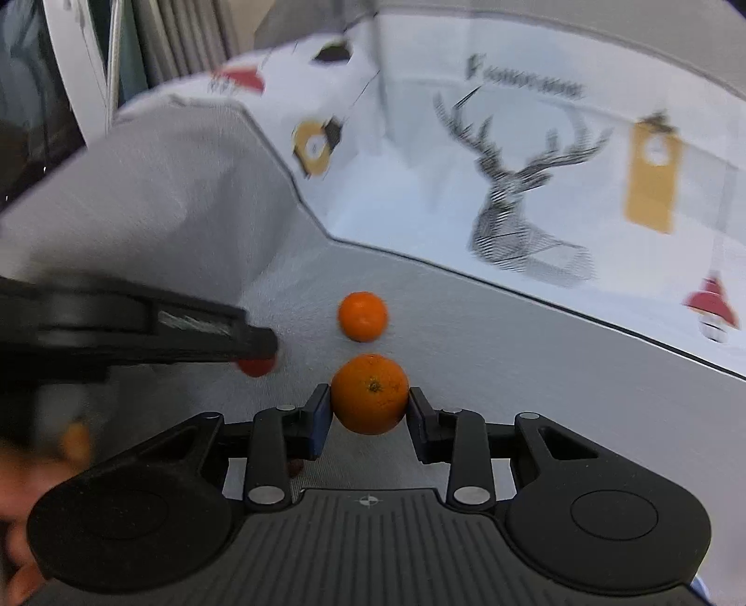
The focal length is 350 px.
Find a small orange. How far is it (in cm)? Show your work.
Pixel: (362, 316)
Opposite edges: (337, 317), (389, 317)
Apparent span = 389 - 337 = 52 px
Actual span ≈ 3.8 cm
Distance = focal length · actual span / apparent span = 350 · 3.8 / 52 = 25.6 cm
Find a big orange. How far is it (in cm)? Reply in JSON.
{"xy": [369, 394], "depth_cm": 12.7}
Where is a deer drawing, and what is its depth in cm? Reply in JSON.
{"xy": [518, 196], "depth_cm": 31.8}
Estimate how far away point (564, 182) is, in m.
0.295
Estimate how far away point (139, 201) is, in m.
0.193
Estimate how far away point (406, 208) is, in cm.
35.3
